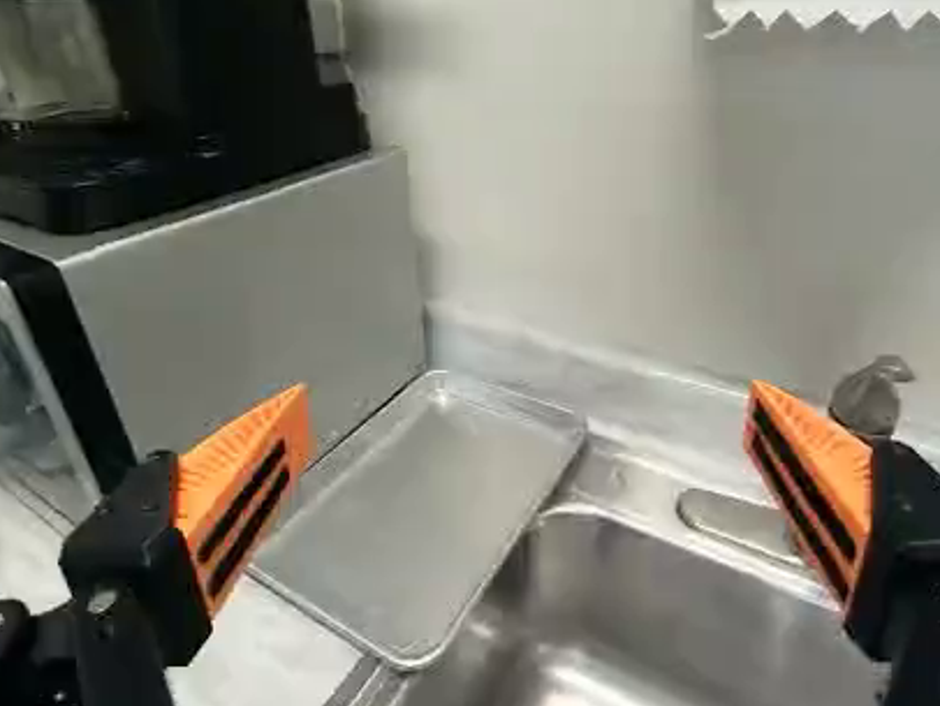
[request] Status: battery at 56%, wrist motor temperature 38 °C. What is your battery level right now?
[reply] My battery is at 56%.
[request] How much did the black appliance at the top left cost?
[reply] I can't tell its price from a photo.
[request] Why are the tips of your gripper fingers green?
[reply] They're orange, not green.
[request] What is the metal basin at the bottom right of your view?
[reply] A sink.
[request] Longest side of the shallow metal tray at (436, 505) — how long in cm? Roughly is fine. Don't use digits.
[reply] thirty-two centimetres
